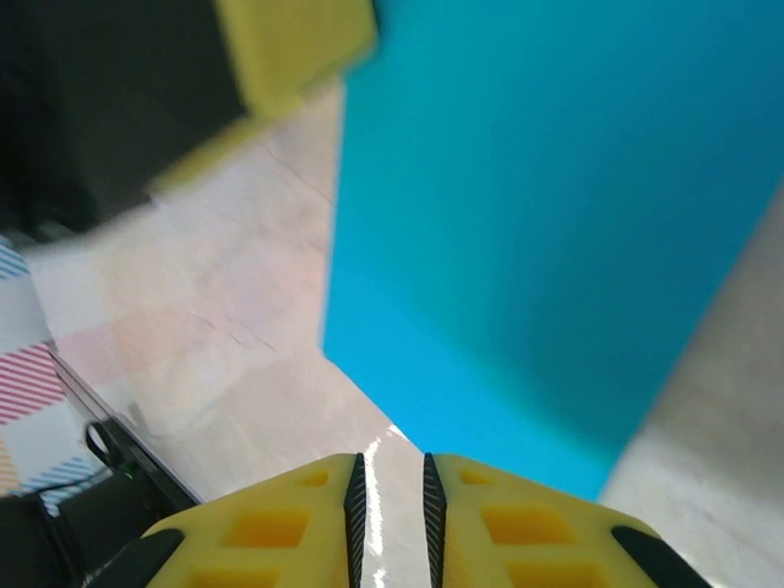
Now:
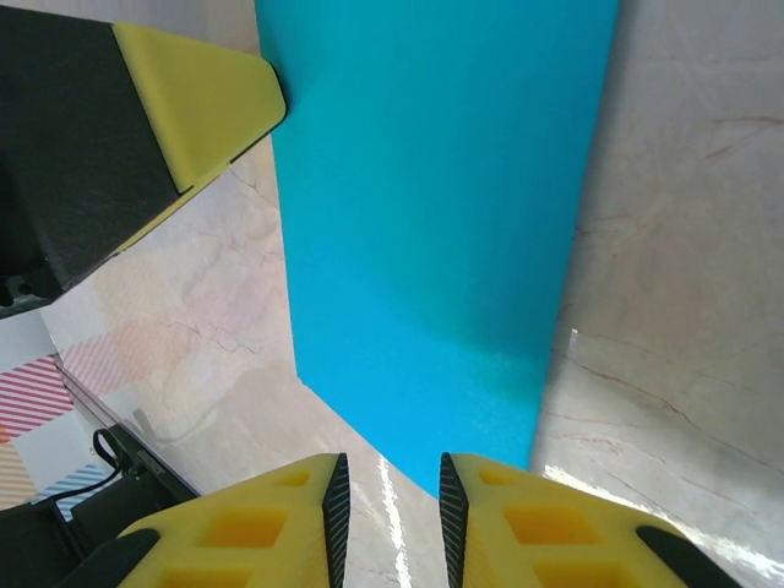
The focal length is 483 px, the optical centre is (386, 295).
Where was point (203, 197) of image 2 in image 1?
[232, 176]
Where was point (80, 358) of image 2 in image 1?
[76, 346]
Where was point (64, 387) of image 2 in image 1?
[56, 376]
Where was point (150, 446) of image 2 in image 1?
[143, 442]
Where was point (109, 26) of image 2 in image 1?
moved
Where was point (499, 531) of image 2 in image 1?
on the gripper
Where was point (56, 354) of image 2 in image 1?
[52, 341]
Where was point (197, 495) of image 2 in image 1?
[190, 496]
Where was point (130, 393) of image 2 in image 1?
[127, 386]
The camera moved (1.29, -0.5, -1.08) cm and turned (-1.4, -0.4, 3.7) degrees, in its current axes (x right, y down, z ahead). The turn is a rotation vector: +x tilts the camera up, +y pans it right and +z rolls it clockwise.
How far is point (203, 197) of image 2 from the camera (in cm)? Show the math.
Match in image 1: (232, 176)
Lens distortion: small
With the camera's turn undone = (232, 176) rotated by (1.4, 0.4, -3.7) degrees = (227, 174)
Shift in x = 227 - 203 = 24 px
Pixels from centre = 227 - 386 = -159 px
Depth = (focal length * move right - pixels from centre * move ahead) / shift = (483 * 1.29 - (-159) * (-1.08)) / 24 = (623.07 - 171.72) / 24 = 451.35 / 24 = 18.8 cm
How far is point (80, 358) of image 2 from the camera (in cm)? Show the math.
Match in image 1: (76, 346)
Lens distortion: small
With the camera's turn undone = (76, 346) rotated by (1.4, 0.4, -3.7) degrees = (85, 354)
Shift in x = 85 - 80 = 5 px, too small to triangulate
Depth by eye ~ 48.5 cm
